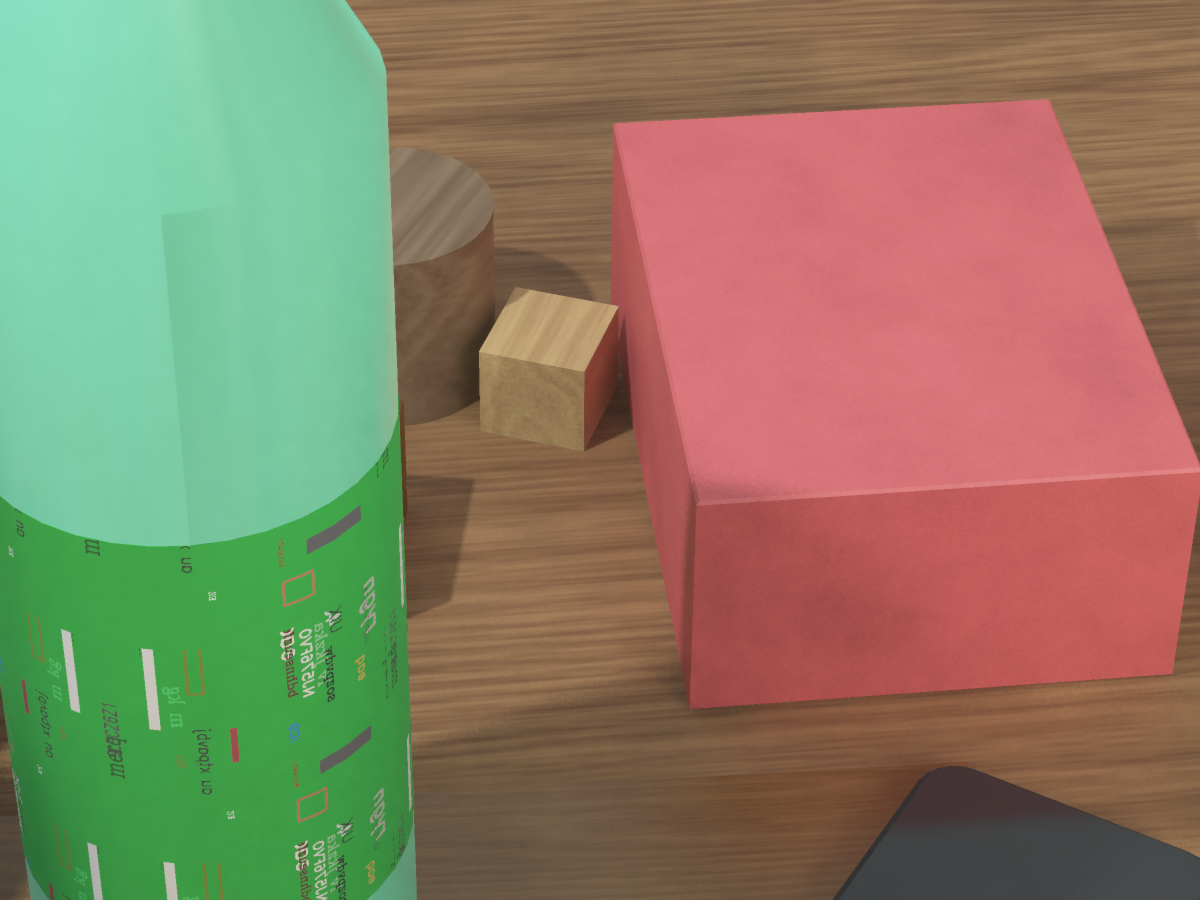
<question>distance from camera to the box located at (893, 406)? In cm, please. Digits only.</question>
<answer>82.7</answer>
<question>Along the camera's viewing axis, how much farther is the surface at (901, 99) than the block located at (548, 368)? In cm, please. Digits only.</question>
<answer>15.9</answer>
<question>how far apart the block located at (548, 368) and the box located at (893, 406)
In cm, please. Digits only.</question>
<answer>11.9</answer>
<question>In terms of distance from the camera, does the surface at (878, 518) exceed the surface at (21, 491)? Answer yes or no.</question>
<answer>Yes.</answer>
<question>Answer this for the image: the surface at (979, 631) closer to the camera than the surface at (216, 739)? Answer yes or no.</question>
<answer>No.</answer>
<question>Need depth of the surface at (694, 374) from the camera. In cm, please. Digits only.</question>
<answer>83.7</answer>
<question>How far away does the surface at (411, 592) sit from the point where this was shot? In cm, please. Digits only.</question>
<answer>87.4</answer>
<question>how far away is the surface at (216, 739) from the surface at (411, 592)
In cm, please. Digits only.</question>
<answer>20.0</answer>
